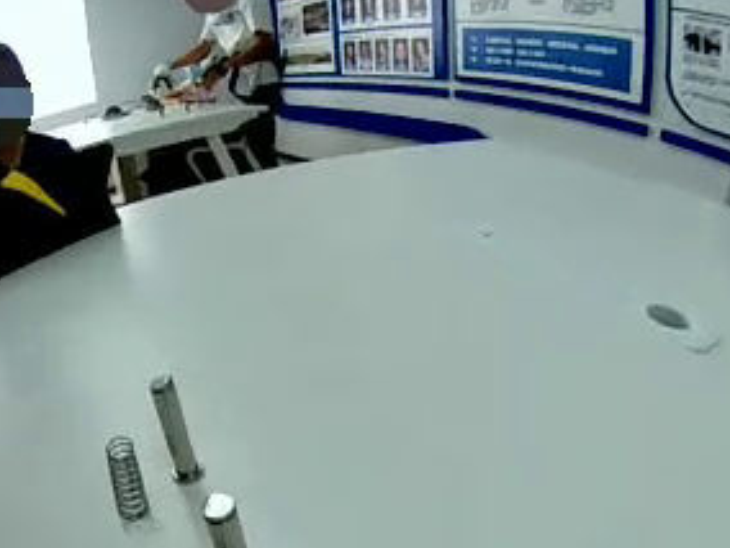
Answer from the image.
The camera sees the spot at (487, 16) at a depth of 2.58 m.
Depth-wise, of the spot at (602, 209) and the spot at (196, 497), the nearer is the spot at (196, 497).
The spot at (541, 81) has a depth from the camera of 2.44 m.
